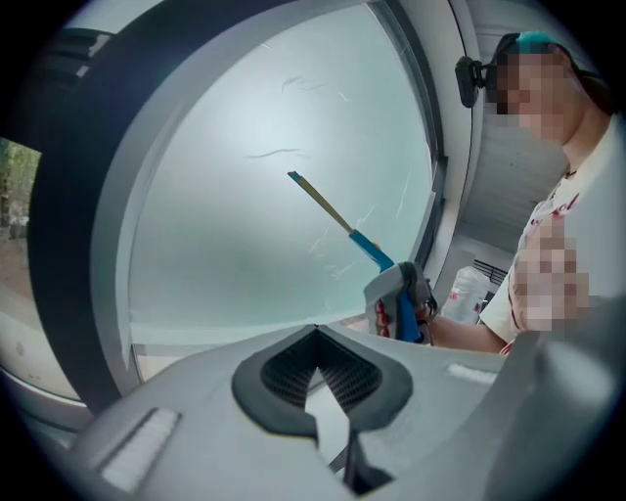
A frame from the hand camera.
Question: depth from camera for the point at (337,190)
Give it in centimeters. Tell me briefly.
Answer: The point at (337,190) is at a depth of 34.4 cm.

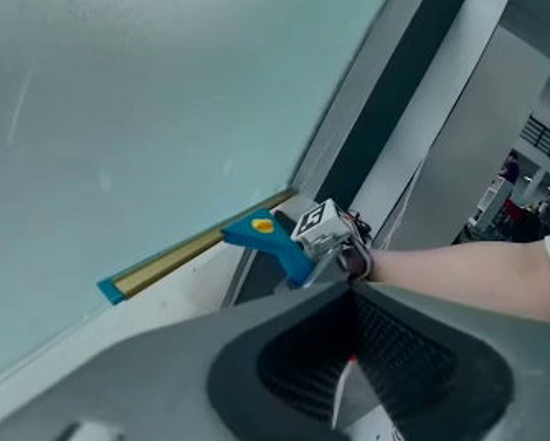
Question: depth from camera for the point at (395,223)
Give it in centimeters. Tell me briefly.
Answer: The point at (395,223) is at a depth of 136.2 cm.

